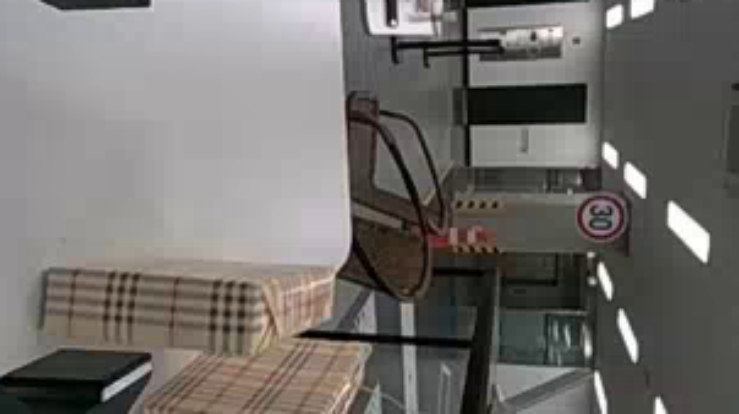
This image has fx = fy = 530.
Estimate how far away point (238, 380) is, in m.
0.323
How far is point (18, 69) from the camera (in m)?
0.232
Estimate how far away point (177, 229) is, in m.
0.343
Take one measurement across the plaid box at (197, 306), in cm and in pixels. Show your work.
True span ≈ 13.4 cm
Endpoints: (44, 302), (327, 311)
Span in the image = sqrt((327 - 44)^2 + (311 - 302)^2) = 283 px
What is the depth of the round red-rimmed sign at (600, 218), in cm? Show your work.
True span ≈ 42.2 cm
Endpoints: (578, 218), (627, 218)
Span in the image = 627 - 578 = 49 px
Distance = focal length * true span / span in the image = 530 * 42.2 / 49 = 456.4 cm
